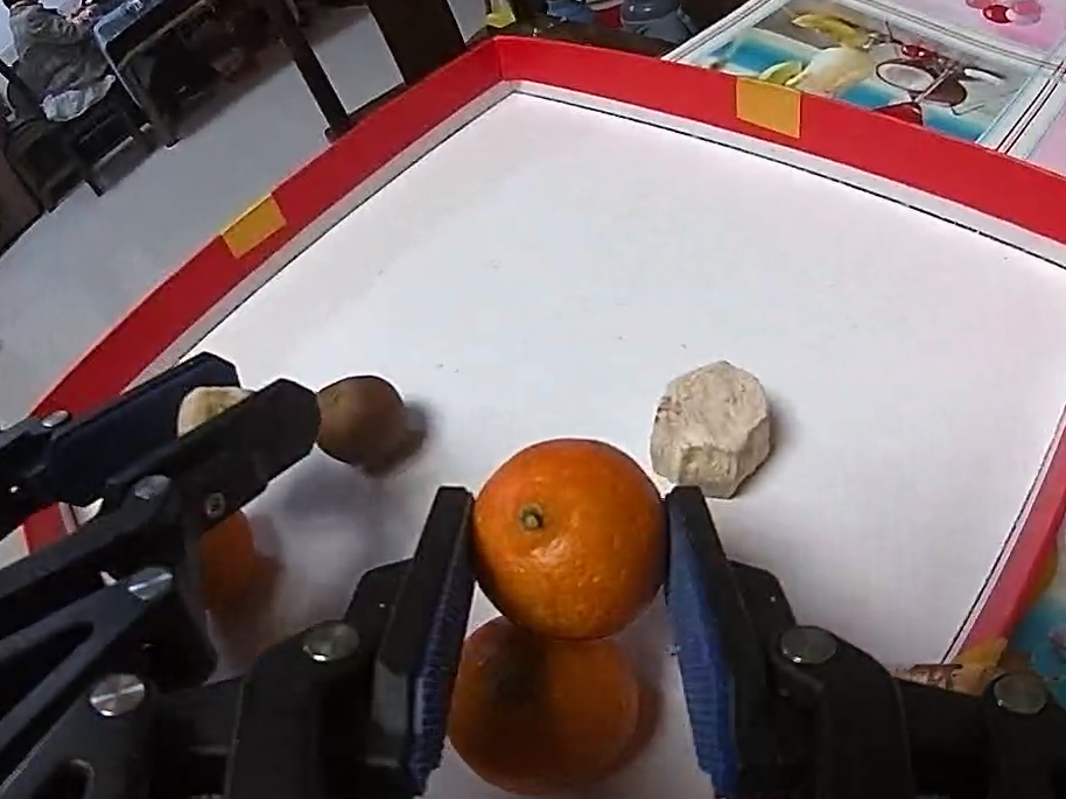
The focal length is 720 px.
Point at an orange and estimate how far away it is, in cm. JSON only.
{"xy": [568, 521], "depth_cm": 10.0}
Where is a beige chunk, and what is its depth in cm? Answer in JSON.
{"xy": [710, 437], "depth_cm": 14.4}
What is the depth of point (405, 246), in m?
0.24
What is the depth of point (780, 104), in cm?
21.3
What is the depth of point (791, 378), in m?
0.17
